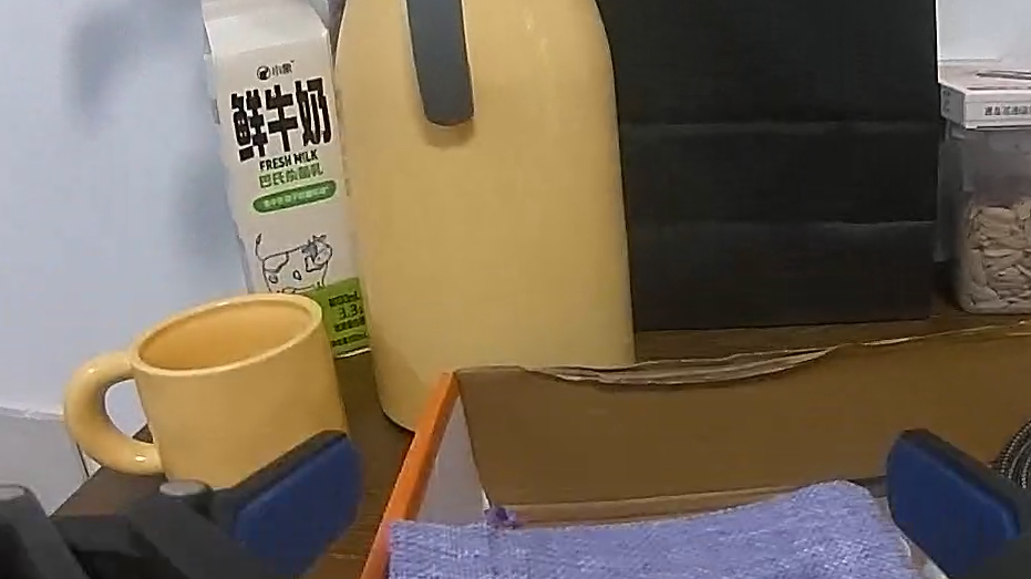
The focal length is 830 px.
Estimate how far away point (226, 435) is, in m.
0.31
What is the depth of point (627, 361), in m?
0.43
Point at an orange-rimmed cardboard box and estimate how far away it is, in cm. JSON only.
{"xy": [410, 469], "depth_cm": 23.8}
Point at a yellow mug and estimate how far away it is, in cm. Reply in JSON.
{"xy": [222, 392], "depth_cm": 30.6}
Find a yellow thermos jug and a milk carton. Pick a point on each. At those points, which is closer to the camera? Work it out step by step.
Yellow thermos jug: at (487, 115), depth ≈ 34.6 cm
Milk carton: at (288, 171), depth ≈ 45.3 cm
Comparison: 34.6 < 45.3
Closer to the camera: yellow thermos jug
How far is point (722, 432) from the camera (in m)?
0.32
